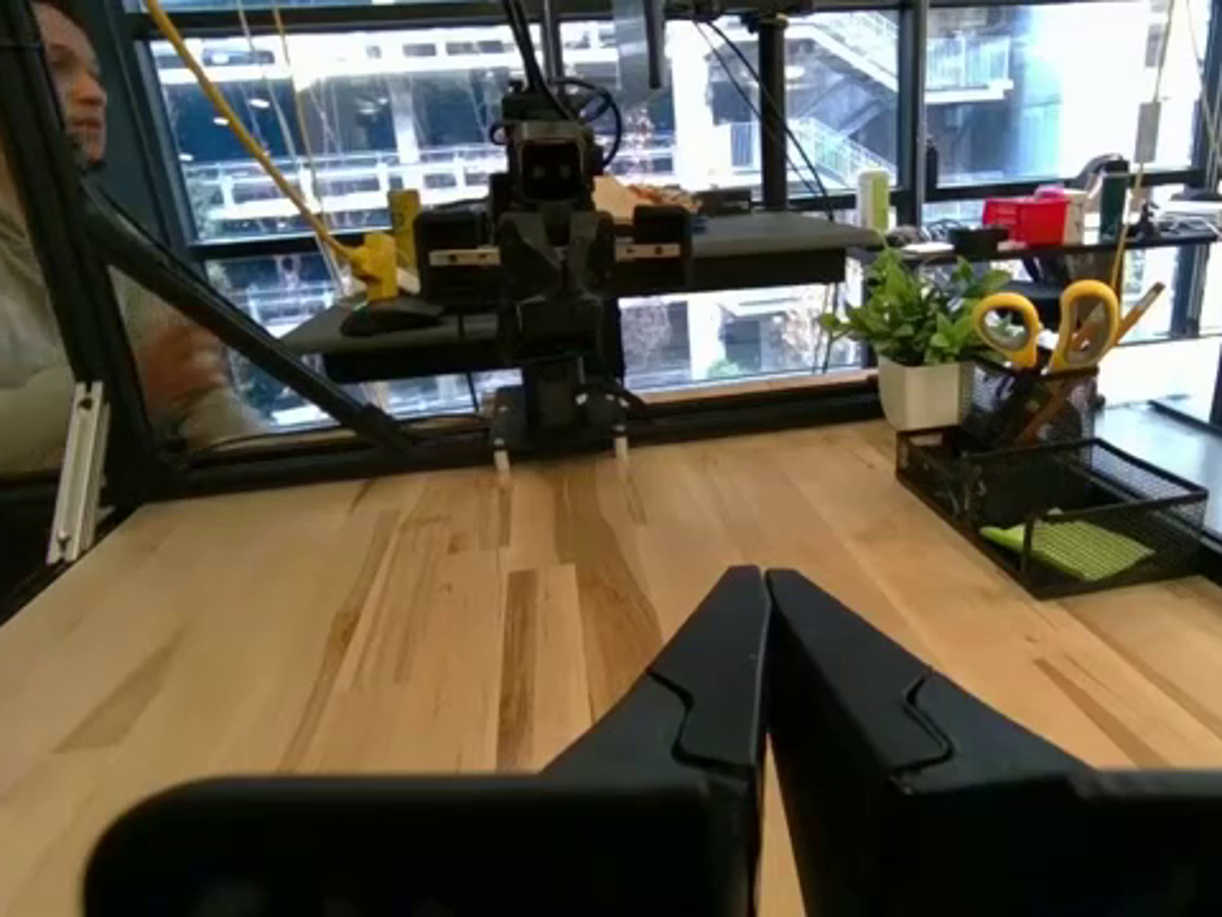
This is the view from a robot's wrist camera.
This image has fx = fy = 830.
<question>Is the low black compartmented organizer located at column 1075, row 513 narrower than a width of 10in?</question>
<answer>yes</answer>
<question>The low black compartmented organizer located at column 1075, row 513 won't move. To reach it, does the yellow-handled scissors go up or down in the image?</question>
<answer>down</answer>
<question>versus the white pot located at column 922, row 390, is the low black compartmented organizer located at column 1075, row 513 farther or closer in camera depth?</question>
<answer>closer</answer>
